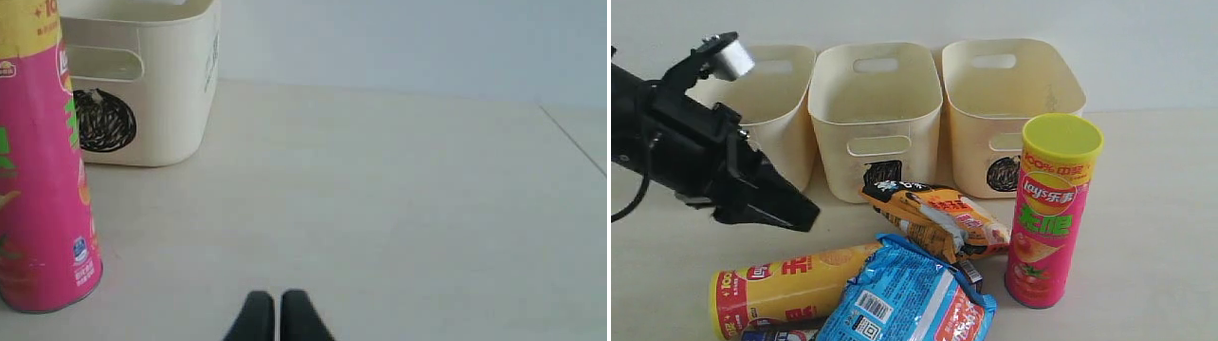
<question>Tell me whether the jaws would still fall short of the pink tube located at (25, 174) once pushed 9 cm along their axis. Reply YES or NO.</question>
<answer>YES</answer>
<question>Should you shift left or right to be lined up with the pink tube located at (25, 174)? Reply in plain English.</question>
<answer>That's left.</answer>
